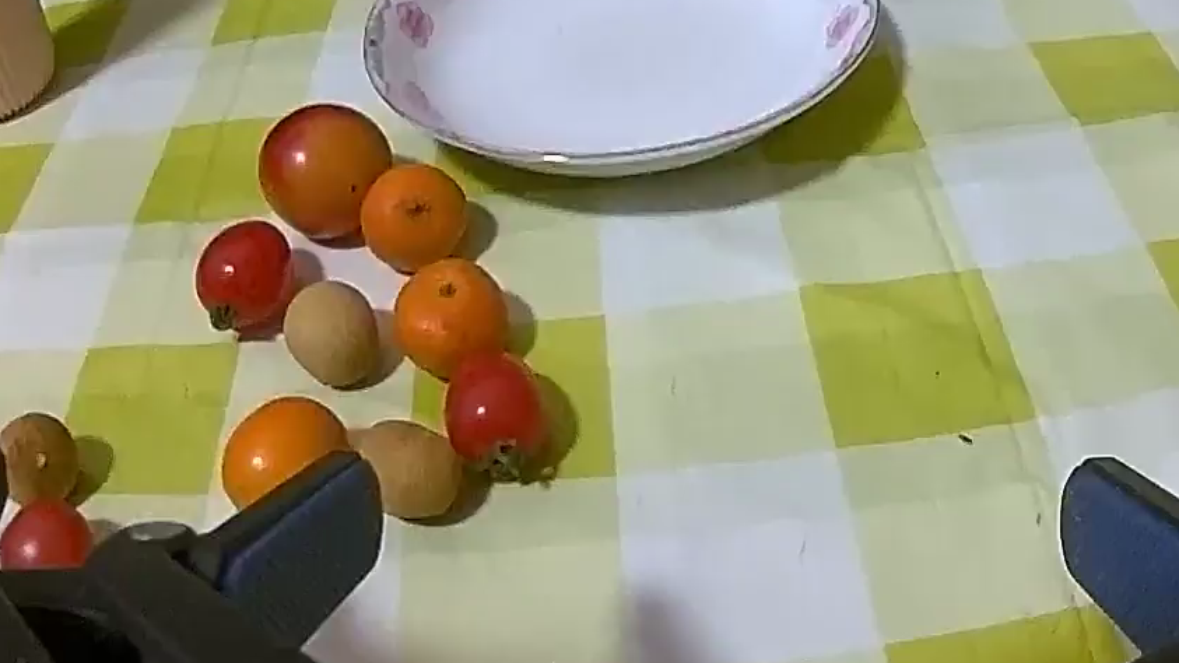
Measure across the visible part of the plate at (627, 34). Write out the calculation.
Real span ≈ 18.3 cm
Edges: (362, 54), (880, 4)
Span in the image = √((880 − 362)² + (54 − 4)²) = 520 px
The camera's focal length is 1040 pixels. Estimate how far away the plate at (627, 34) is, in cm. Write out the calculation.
Distance from the camera = focal length × real span / span in the image = 1040 × 18.3 / 520 = 36.6 cm
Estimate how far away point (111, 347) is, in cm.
28.7
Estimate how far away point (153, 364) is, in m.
0.283
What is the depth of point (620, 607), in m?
0.233
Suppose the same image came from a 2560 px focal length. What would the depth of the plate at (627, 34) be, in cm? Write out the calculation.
Distance from the camera = focal length × real span / span in the image = 2560 × 18.3 / 520 = 90.1 cm
